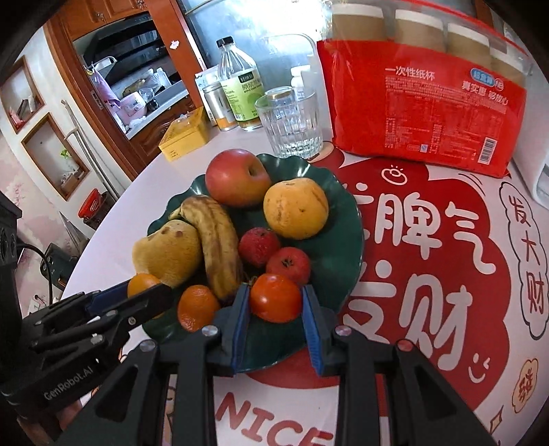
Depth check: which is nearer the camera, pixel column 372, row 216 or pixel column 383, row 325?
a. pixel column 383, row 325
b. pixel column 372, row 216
a
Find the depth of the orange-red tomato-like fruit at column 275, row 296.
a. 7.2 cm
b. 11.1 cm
b
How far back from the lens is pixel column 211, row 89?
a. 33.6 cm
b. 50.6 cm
a
